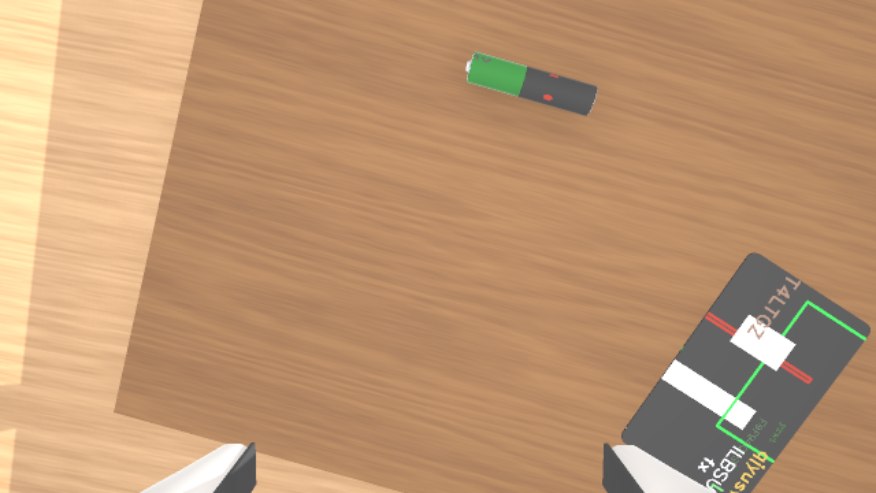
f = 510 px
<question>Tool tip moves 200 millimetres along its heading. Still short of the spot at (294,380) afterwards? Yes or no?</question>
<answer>No</answer>
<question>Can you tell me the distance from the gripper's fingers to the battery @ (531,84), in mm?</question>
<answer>Approx. 123 millimetres</answer>
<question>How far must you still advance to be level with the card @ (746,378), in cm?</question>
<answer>Approx. 7 centimetres</answer>
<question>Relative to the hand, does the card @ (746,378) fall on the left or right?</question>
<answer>Right</answer>
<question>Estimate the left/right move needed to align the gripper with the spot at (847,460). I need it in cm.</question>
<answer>16 centimetres right</answer>
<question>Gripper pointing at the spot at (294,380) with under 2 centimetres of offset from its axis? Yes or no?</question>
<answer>No</answer>
